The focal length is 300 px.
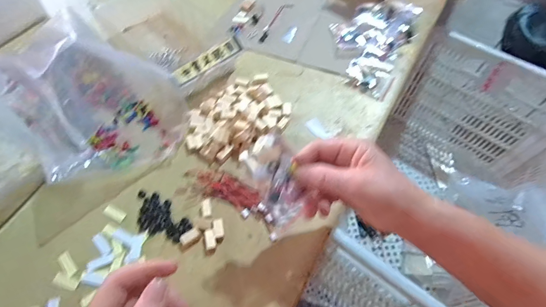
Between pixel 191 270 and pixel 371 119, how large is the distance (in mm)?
323

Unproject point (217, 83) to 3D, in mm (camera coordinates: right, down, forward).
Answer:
(-87, -110, 472)

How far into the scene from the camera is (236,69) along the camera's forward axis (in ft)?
1.64

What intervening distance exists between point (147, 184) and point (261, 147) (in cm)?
18.7

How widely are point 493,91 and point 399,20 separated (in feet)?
1.25

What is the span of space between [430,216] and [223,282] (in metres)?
0.22

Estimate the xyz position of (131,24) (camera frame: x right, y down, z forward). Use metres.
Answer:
(-0.250, -0.228, 0.536)

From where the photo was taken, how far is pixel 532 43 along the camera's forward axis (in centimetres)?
105.6

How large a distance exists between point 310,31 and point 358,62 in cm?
11.9

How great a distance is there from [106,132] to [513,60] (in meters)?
0.83

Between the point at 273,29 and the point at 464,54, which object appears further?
the point at 464,54

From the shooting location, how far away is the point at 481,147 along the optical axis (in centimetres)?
87.1

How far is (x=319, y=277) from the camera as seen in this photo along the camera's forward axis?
2.277 ft

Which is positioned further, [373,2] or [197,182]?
[373,2]

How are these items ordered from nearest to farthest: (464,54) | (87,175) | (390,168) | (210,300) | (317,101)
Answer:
(390,168), (210,300), (87,175), (317,101), (464,54)

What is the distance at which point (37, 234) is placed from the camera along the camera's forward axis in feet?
1.17

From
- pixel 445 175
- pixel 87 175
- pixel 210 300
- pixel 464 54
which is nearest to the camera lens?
pixel 210 300

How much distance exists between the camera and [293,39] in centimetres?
55.5

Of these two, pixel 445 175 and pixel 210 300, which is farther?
pixel 445 175

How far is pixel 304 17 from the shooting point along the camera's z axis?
58.6 centimetres

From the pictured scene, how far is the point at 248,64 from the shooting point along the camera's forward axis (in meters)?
0.51

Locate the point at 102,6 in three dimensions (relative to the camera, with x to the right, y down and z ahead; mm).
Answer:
(-281, -242, 499)

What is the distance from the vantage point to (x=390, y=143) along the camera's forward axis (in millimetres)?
934
